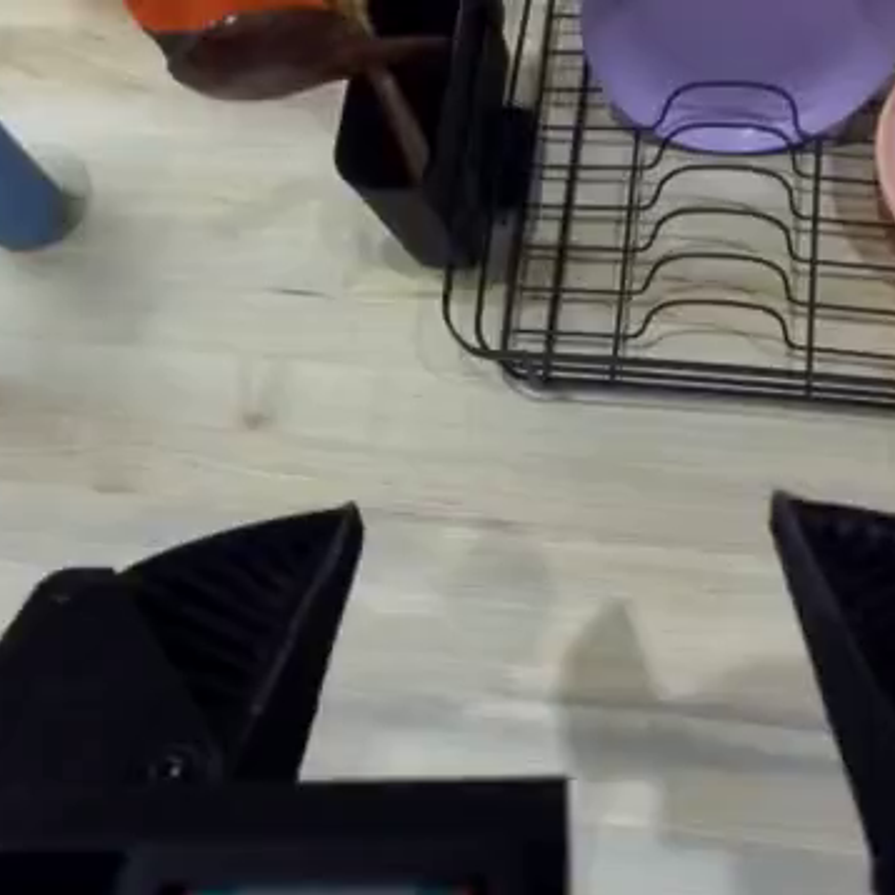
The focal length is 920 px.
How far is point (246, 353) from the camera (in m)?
0.562
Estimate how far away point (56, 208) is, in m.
0.587
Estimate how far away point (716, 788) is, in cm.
47.7
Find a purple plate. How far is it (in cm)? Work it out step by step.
Location: (711, 66)
Endpoints: (596, 76), (891, 76)
Span in pixels = 891 − 596 = 295 px
Real span ≈ 16.4 cm
Distance from the camera = focal length × real span / span in pixels = 920 × 16.4 / 295 = 51.1 cm
